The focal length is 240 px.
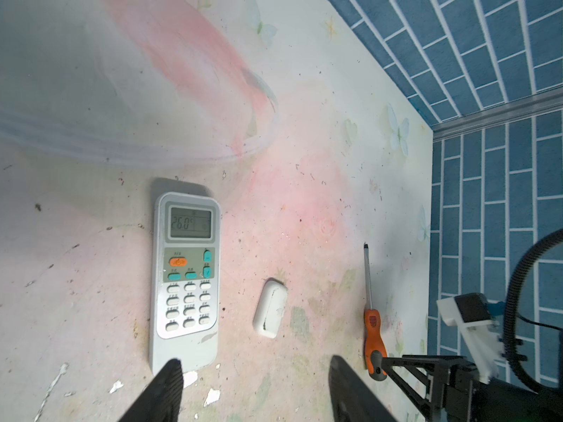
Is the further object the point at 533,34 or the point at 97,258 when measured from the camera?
the point at 533,34

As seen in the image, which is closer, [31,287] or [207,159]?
[31,287]

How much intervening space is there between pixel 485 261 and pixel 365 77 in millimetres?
506

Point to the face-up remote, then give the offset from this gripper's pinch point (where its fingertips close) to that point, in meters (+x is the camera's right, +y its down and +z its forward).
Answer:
(186, 278), offset (-0.065, -0.007, 0.091)

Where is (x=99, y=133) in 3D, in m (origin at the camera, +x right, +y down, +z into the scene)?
(-0.131, -0.052, 0.160)

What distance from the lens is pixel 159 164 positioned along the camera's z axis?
0.188m

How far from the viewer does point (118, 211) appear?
0.163 meters

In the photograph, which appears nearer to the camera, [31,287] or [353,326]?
[31,287]

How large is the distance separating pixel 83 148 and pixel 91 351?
0.433ft

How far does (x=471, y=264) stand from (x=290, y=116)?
61.2 cm

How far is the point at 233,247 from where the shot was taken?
232 mm

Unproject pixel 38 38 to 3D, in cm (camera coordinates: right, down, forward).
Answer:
(-15.5, -10.3, 14.2)

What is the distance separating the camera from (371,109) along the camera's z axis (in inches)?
18.05

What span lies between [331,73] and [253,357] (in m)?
0.375

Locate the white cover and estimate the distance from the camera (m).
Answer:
(270, 308), 0.247 m

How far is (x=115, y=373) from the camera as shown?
15.2 cm

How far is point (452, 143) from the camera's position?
72.9 centimetres

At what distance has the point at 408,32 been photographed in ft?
1.546

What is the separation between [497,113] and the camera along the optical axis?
2.156ft
